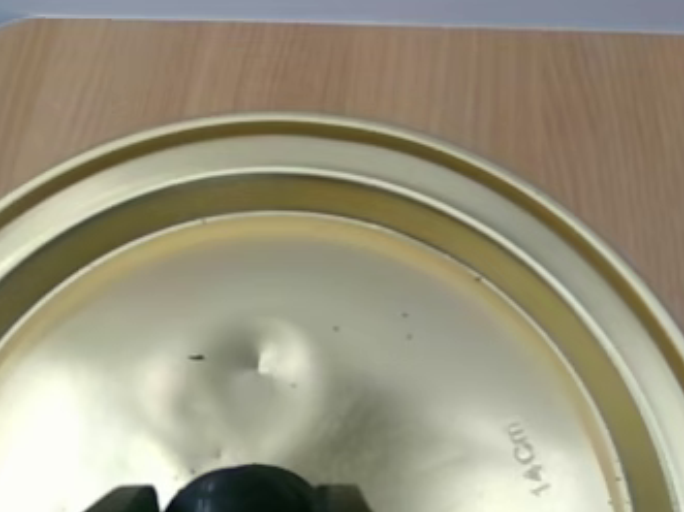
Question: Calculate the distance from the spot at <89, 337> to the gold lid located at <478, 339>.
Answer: Approximately 2.9 in

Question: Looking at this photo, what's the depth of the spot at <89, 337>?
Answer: Approximately 6.1 in

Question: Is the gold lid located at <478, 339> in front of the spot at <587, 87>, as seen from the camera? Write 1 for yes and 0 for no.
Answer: 1

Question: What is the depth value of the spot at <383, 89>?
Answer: Approximately 16.9 in

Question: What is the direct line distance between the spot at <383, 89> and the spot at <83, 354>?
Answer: Approximately 12.0 in

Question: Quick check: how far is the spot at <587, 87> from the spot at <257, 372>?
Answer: Approximately 12.7 in

